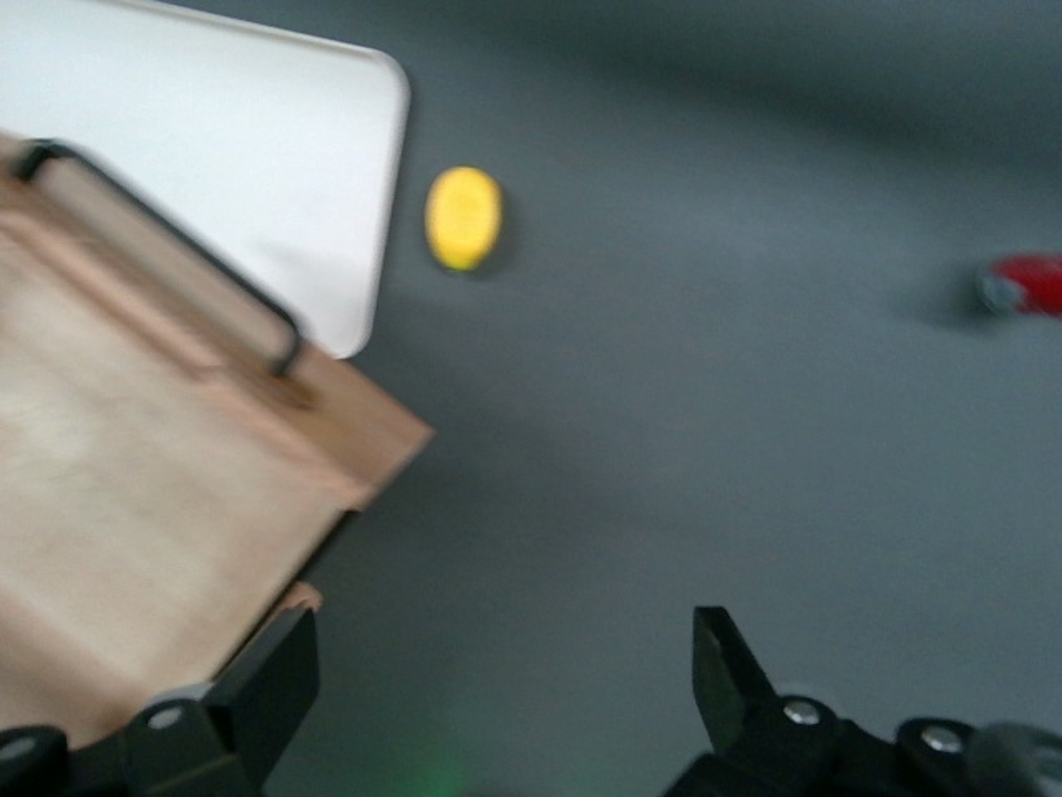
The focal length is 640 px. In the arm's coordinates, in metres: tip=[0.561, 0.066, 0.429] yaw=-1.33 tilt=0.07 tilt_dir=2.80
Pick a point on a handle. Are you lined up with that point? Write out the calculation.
Handle: pixel (45, 150)
Spot straight below the gripper: (549, 367)
Error right in the image ≈ -0.246 m
Error up in the image ≈ 0.150 m
Image right, in the arm's axes = (cos(yaw), sin(yaw)) = (cos(-1.33), sin(-1.33)) = (0.238, -0.971)
Image up, in the arm's axes = (-sin(yaw), cos(yaw)) = (0.971, 0.238)
Move = error right · image right + error up · image up = -0.246 · (0.238, -0.971) + 0.150 · (0.971, 0.238) = (0.087, 0.275) m
Goal = tip + move = (0.561, 0.066) + (0.087, 0.275) = (0.648, 0.341) m
Length of the move = √(0.087² + 0.275²) = 0.288 m
Lined up (within 0.02 m)? 0.288 ≥ 0.02, so no
